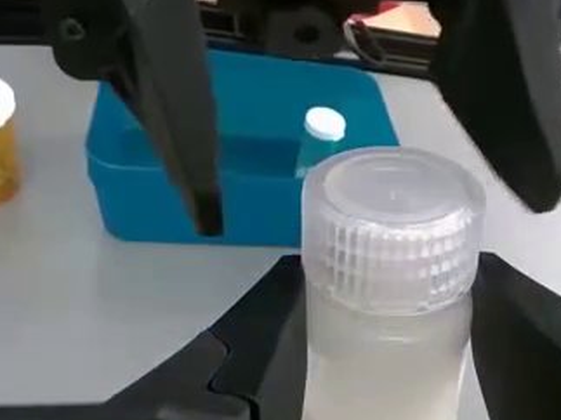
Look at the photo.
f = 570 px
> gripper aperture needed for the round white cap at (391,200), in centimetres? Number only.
2.8
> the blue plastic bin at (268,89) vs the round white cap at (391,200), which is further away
blue plastic bin
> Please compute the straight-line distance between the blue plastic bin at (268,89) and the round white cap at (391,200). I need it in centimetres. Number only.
32.6
